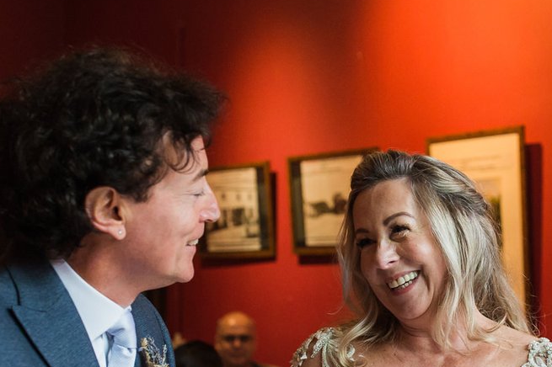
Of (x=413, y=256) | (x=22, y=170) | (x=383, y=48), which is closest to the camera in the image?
(x=22, y=170)

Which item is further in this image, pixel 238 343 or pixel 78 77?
pixel 238 343

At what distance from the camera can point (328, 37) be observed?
665cm

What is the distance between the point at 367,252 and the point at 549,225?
2.96m

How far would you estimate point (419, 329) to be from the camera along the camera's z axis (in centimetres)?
245

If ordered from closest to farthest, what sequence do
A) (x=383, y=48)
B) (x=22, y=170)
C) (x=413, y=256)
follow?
1. (x=22, y=170)
2. (x=413, y=256)
3. (x=383, y=48)

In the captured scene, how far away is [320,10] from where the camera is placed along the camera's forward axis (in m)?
6.71

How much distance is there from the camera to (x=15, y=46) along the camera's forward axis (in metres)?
8.74

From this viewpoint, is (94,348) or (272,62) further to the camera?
(272,62)

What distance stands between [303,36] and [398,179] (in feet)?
14.7

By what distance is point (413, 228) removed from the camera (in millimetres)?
2418

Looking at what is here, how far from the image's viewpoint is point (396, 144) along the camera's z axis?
6.16m

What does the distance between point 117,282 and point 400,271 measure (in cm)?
71

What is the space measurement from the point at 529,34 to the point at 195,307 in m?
3.29

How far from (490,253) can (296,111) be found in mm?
4425

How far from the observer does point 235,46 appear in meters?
7.38

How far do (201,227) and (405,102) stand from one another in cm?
424

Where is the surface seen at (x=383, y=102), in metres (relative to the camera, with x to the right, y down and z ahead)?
(0.60, -0.45, 6.24)

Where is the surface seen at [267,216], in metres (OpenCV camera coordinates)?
(-0.05, 0.21, 6.99)

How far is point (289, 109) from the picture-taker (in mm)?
6916

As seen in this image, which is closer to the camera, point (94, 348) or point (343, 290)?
point (94, 348)

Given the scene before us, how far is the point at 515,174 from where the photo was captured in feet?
17.4

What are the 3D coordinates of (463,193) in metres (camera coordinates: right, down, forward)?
(0.41, 0.02, 2.46)
